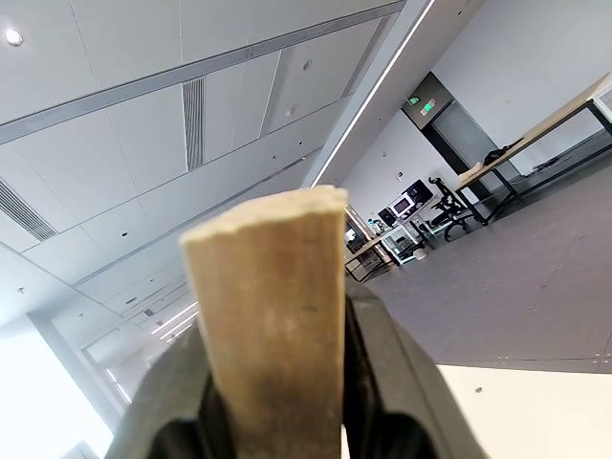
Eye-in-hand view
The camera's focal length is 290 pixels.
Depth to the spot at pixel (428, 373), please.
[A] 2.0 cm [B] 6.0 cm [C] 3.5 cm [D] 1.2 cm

B

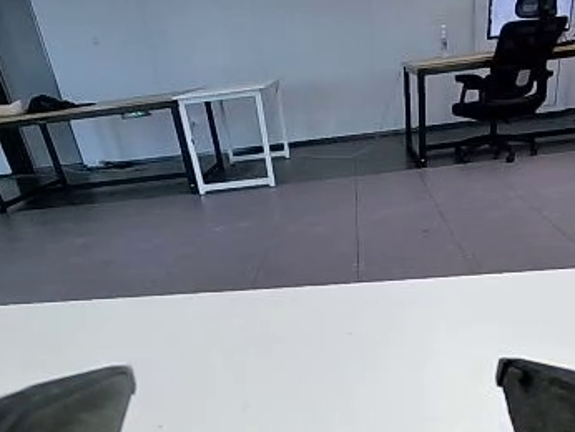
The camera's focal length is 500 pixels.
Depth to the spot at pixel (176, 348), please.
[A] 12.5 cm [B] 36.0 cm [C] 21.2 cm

B

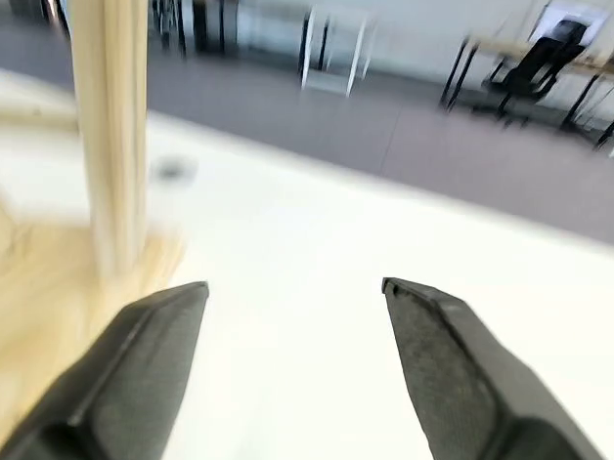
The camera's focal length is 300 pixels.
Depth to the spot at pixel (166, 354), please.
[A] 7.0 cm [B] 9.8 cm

A

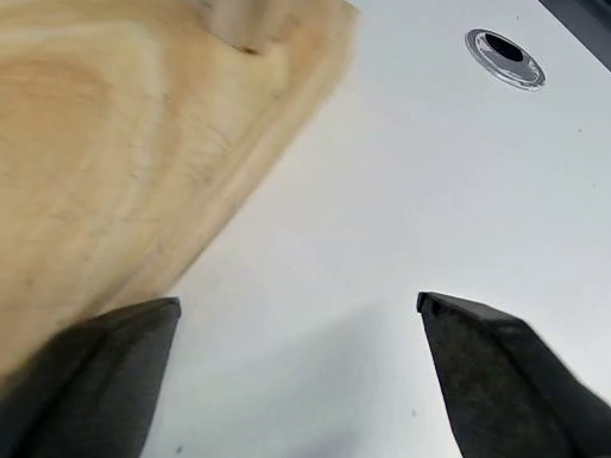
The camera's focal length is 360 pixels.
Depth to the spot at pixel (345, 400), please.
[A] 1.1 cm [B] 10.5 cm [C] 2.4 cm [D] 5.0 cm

B

